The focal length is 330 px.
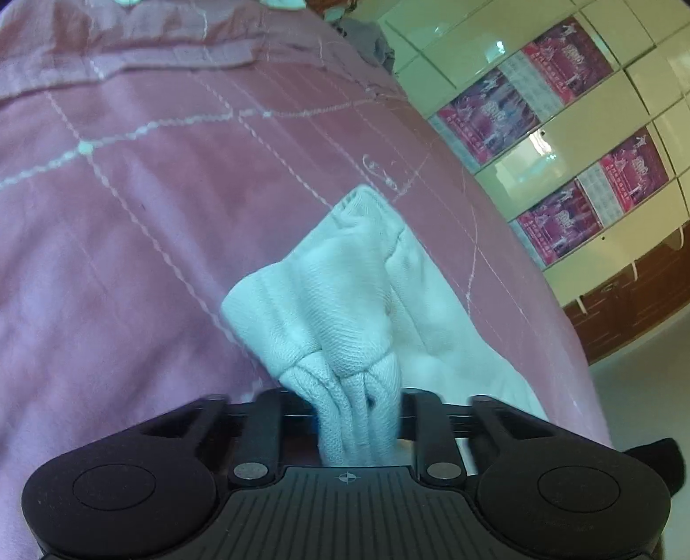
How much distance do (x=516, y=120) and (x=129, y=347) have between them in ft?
6.299

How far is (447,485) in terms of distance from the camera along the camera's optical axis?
0.056 m

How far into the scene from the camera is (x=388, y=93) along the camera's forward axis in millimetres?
900

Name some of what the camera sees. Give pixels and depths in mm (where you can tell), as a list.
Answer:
- cream pants (343, 301)
- pink quilted bedspread (127, 235): 121 mm

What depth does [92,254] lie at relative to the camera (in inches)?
4.11

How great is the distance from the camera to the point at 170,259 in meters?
0.131

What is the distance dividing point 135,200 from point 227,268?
5.8 cm

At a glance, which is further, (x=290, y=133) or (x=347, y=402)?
(x=290, y=133)

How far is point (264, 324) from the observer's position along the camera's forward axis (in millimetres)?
109

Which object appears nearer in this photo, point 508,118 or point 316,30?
point 316,30

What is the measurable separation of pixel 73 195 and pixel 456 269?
0.399 meters

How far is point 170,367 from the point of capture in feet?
0.352

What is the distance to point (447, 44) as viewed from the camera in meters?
1.365

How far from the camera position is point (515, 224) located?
1768 mm

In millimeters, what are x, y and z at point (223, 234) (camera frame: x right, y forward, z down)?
(-63, 163, -24)

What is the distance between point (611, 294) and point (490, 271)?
260.0 centimetres

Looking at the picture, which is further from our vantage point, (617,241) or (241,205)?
(617,241)

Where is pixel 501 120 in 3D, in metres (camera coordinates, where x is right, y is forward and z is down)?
(0.839, 1.500, -0.877)
